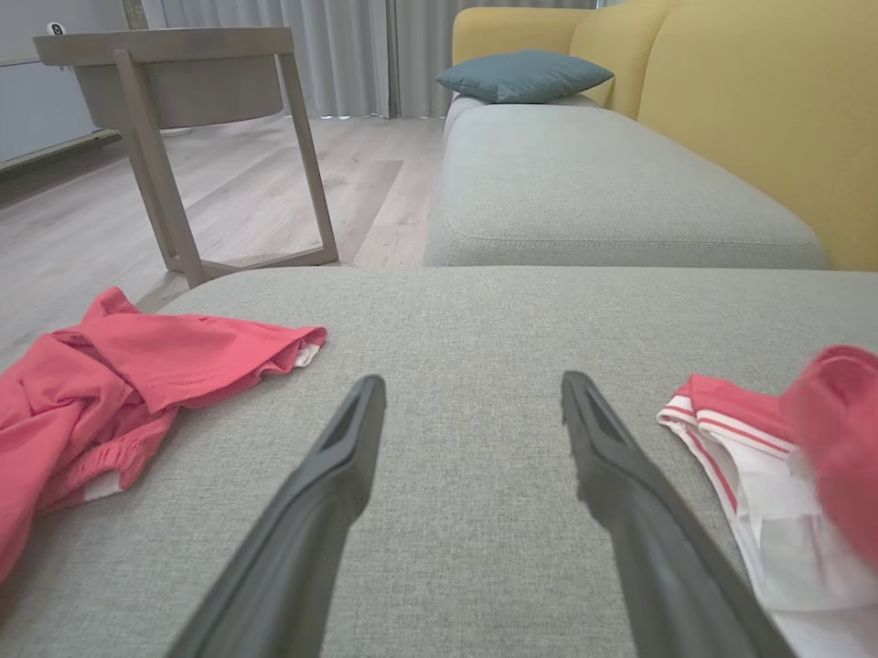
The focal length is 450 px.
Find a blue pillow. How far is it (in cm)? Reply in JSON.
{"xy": [522, 75], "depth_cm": 151.6}
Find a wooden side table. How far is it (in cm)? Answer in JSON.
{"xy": [177, 81], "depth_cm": 76.1}
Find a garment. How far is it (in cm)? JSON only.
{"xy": [847, 430], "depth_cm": 15.6}
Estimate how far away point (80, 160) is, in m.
2.323
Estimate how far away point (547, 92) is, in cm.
152.4
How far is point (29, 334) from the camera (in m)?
0.990
